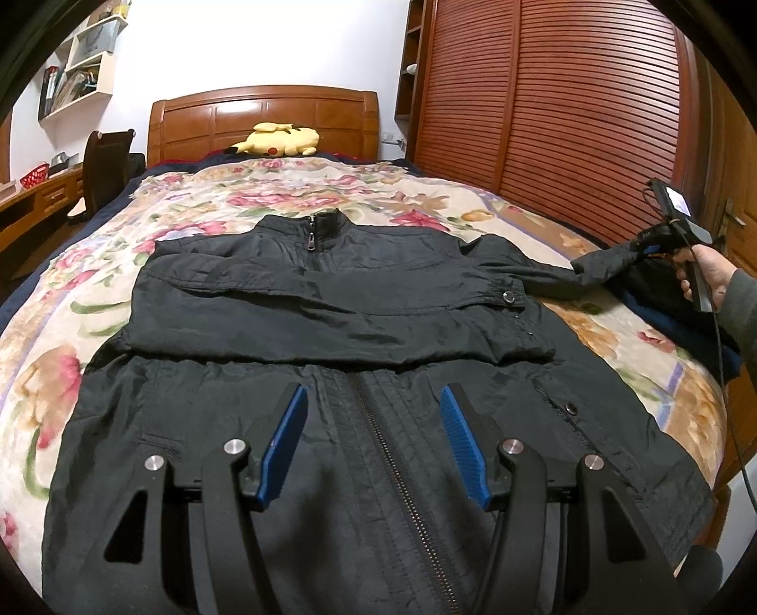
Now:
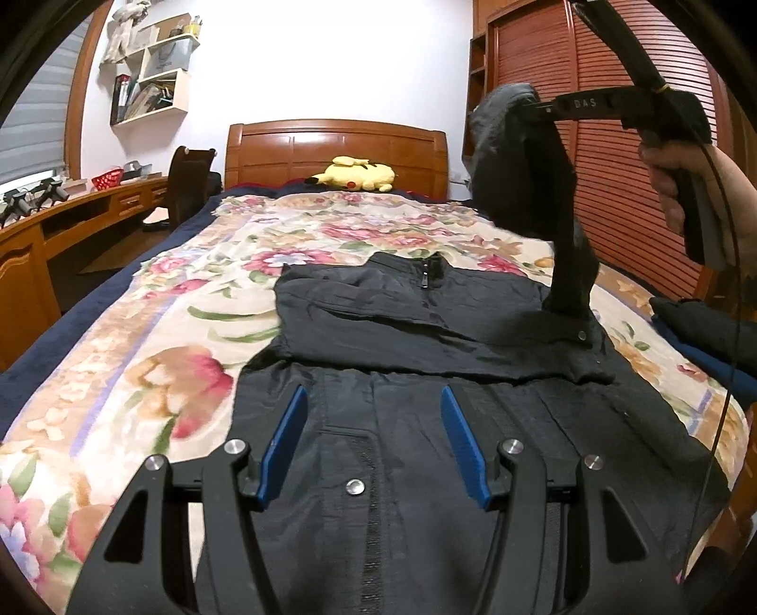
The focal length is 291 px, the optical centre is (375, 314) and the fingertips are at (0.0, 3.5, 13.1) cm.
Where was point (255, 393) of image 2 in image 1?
[90, 396]
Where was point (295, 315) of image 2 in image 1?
[146, 299]
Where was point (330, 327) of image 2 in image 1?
[180, 309]
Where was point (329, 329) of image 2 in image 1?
[177, 312]
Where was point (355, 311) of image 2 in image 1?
[208, 287]
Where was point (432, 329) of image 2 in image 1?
[293, 300]
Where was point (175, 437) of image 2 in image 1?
[39, 447]
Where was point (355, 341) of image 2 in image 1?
[201, 324]
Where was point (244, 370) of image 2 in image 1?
[88, 369]
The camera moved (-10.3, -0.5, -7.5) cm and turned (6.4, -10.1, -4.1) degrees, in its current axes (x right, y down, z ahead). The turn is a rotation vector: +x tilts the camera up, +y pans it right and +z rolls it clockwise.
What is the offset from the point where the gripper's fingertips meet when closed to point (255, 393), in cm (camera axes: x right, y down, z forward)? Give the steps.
In image 1: (90, 396)
Lens distortion: too large to triangulate
Depth ≈ 25.6 cm
Right of the camera ≈ -11.6 cm
Down from the camera ≈ 7.6 cm
From the fingertips = (right, down, depth) - fingertips = (-11.6, 7.6, 25.6) - (0.0, 3.5, 13.1) = (-11.6, 4.1, 12.5) cm
Would the fingertips close on that exact spot? no
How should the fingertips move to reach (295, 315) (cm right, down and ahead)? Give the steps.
In image 1: (146, 299)
Lens distortion: too large to triangulate
Depth ≈ 36.8 cm
Right of the camera ≈ -10.4 cm
Down from the camera ≈ 0.1 cm
From the fingertips = (right, down, depth) - fingertips = (-10.4, 0.1, 36.8) - (0.0, 3.5, 13.1) = (-10.4, -3.4, 23.7) cm
Would the fingertips close on that exact spot? no
